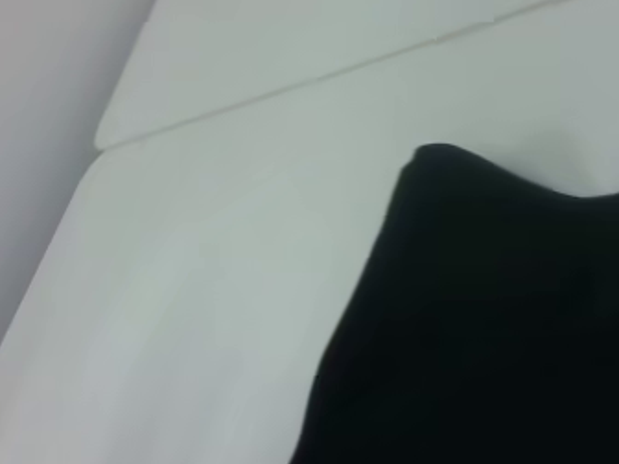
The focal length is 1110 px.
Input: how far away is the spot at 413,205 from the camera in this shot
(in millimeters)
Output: 447 millimeters
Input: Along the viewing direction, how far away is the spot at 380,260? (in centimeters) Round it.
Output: 45 centimeters
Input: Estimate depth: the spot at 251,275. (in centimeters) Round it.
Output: 57 centimeters
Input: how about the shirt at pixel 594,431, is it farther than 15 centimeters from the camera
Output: yes
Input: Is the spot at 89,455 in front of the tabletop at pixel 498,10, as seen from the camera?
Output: no
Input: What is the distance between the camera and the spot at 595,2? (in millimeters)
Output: 453 millimeters
